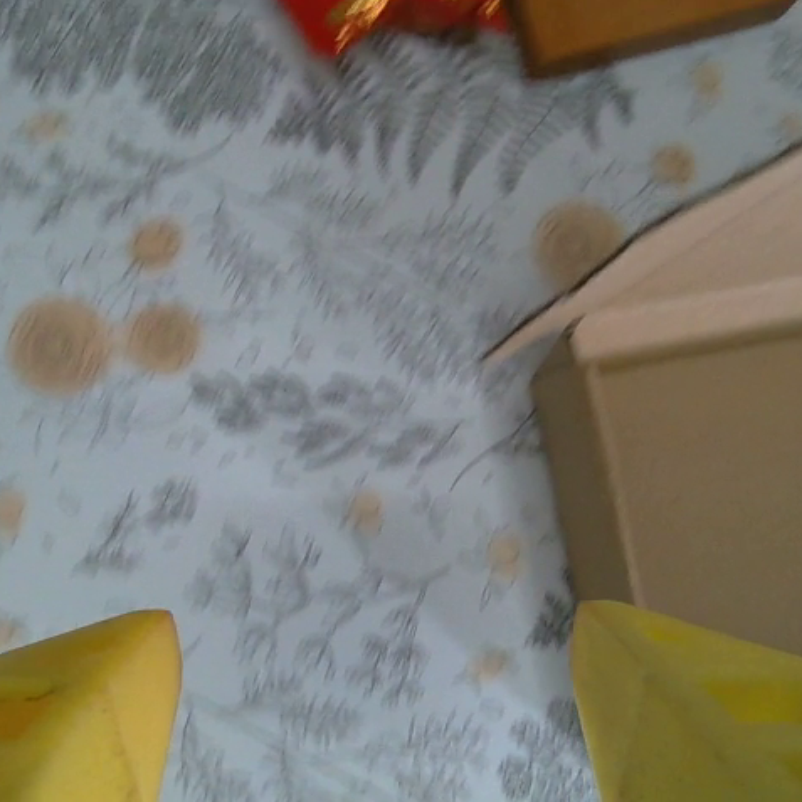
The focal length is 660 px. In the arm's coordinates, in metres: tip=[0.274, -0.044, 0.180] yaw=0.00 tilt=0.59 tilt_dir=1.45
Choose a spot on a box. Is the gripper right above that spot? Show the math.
Box: pixel (715, 389)
Spot straight below the gripper: (340, 543)
Error right in the image ≈ 0.156 m
Error up in the image ≈ 0.059 m
Image right, in the arm's axes = (cos(yaw), sin(yaw)) = (cos(0.00), sin(0.00)) = (1.000, 0.000)
Image up, in the arm's axes = (-sin(yaw), cos(yaw)) = (0.000, 1.000)
Move = error right × image right + error up × image up = 0.156 × (1.000, 0.000) + 0.059 × (0.000, 1.000) = (0.156, 0.059) m
New position = tip + move = (0.274, -0.044) + (0.156, 0.059) = (0.430, 0.015) m
Length of the move = √(0.156² + 0.059²) = 0.167 m
Lined up (within 0.02 m)? 0.167 ≥ 0.02, so no
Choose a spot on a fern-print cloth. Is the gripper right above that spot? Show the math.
Fern-print cloth: pixel (168, 279)
Spot straight below the gripper: (340, 543)
Error right in the image ≈ -0.069 m
Error up in the image ≈ 0.105 m
Image right, in the arm's axes = (cos(yaw), sin(yaw)) = (cos(0.00), sin(0.00)) = (1.000, 0.000)
Image up, in the arm's axes = (-sin(yaw), cos(yaw)) = (0.000, 1.000)
Move = error right × image right + error up × image up = -0.069 × (1.000, 0.000) + 0.105 × (0.000, 1.000) = (-0.069, 0.105) m
New position = tip + move = (0.274, -0.044) + (-0.069, 0.105) = (0.205, 0.061) m
Length of the move = √((-0.069)² + 0.105²) = 0.126 m
Lined up (within 0.02 m)? 0.126 ≥ 0.02, so no
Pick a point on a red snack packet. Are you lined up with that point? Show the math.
Red snack packet: pixel (333, 21)
Spot straight below the gripper: (340, 543)
Error right in the image ≈ -0.002 m
Error up in the image ≈ 0.198 m
Image right, in the arm's axes = (cos(yaw), sin(yaw)) = (cos(0.00), sin(0.00)) = (1.000, 0.000)
Image up, in the arm's axes = (-sin(yaw), cos(yaw)) = (0.000, 1.000)
Move = error right × image right + error up × image up = -0.002 × (1.000, 0.000) + 0.198 × (0.000, 1.000) = (-0.002, 0.198) m
New position = tip + move = (0.274, -0.044) + (-0.002, 0.198) = (0.272, 0.154) m
Length of the move = √((-0.002)² + 0.198²) = 0.198 m
Lined up (within 0.02 m)? 0.198 ≥ 0.02, so no
